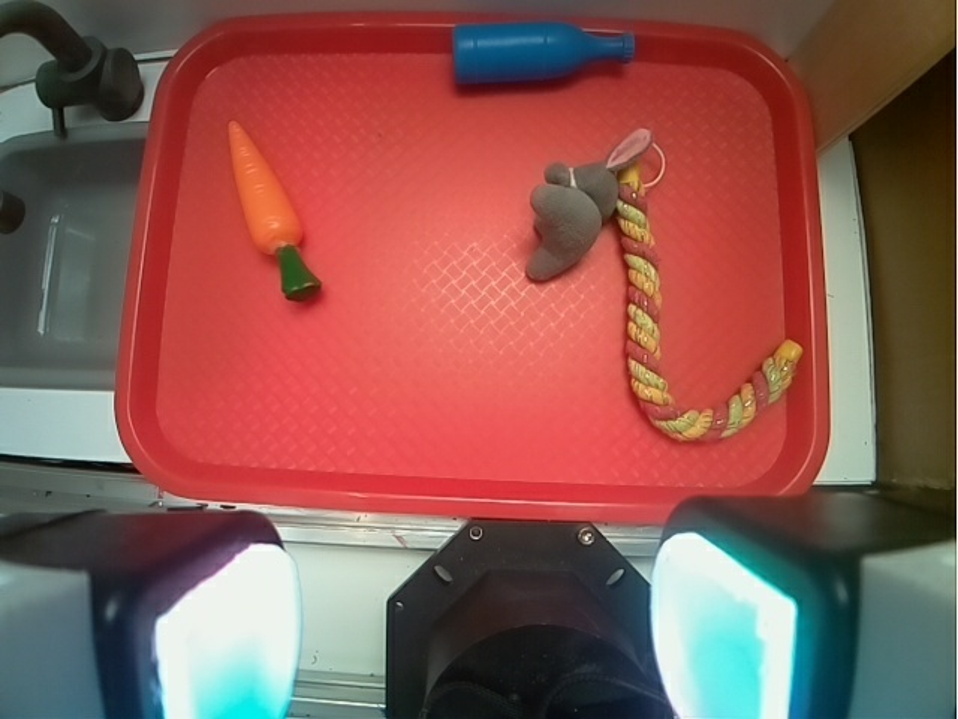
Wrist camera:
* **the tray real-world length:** 422 millimetres
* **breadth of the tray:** 264 millimetres
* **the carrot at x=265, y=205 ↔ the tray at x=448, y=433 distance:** 177 millimetres
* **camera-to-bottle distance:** 294 millimetres
